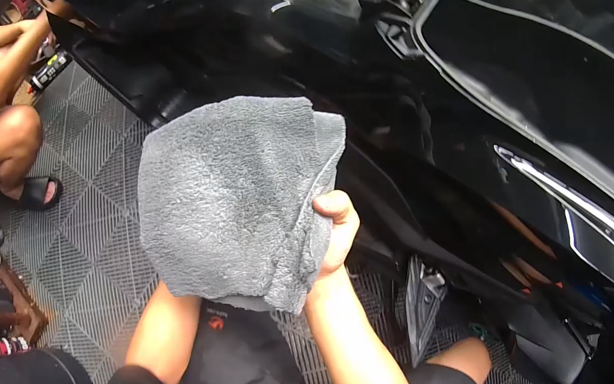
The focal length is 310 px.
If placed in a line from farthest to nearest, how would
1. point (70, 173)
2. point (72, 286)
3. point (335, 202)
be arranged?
point (70, 173) > point (72, 286) > point (335, 202)

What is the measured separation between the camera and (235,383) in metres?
0.431

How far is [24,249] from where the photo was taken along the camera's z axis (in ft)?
2.487

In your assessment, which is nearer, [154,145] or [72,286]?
[154,145]

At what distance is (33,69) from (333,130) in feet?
5.154

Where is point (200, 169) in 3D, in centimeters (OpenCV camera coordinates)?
(-9.4, -2.1, 26.9)

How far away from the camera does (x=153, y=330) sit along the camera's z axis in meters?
0.337

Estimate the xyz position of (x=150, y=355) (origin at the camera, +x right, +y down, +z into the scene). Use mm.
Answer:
(-193, 204, 317)

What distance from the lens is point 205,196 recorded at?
0.272m

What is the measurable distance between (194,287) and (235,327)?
227mm

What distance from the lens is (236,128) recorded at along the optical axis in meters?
0.268

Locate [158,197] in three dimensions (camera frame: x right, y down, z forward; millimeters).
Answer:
(-139, 4, 272)

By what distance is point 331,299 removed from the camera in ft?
1.044

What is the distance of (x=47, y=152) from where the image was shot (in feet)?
2.912

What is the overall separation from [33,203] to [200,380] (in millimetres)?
918

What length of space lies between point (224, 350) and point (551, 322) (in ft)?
1.840

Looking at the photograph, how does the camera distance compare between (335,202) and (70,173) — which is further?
(70,173)

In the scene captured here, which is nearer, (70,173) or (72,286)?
(72,286)

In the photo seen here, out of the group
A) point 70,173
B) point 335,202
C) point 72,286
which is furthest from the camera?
point 70,173

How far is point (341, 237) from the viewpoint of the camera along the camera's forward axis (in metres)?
0.297

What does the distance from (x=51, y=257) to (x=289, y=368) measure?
0.864 metres

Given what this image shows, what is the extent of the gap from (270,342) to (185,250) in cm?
31.4

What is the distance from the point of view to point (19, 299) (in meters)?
0.647
